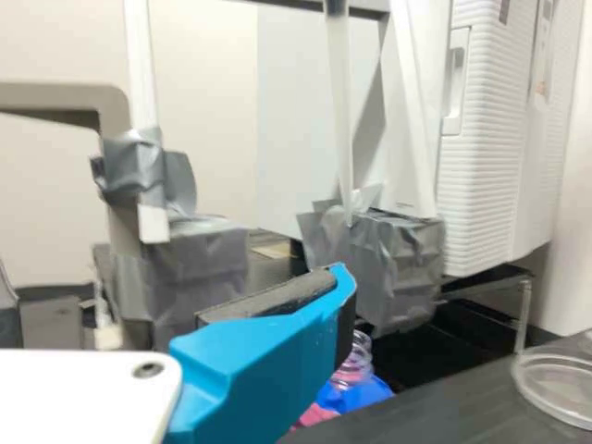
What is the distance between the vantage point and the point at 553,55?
548 mm

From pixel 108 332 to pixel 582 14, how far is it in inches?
30.01

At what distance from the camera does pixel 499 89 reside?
45.8 centimetres

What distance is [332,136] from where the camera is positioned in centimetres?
57.0

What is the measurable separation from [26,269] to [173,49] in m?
0.634

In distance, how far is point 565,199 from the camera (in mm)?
670

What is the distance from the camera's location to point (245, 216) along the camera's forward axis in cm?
116.1

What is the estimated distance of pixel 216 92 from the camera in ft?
3.516

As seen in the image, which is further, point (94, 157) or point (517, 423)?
point (94, 157)

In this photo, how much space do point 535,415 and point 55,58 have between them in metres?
1.023

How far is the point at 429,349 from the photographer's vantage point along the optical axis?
2.339 feet

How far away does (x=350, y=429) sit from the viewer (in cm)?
27.6

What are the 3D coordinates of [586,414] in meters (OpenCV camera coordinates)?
(0.201, 0.133, 0.280)

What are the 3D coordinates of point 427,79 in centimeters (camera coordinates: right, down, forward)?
(14.9, -16.2, 45.9)

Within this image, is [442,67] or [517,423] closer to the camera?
[517,423]

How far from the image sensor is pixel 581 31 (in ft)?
2.006

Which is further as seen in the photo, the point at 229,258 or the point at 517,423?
the point at 229,258

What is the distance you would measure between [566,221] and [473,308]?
0.686ft

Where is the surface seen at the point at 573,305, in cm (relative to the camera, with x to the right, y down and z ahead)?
(45.8, 13.8, 67.4)

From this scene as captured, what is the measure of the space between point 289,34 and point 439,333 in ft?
1.950

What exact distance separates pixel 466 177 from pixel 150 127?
0.330 meters

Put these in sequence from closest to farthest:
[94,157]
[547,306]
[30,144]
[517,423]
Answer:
1. [517,423]
2. [94,157]
3. [547,306]
4. [30,144]

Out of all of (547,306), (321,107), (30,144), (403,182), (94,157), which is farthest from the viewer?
(30,144)
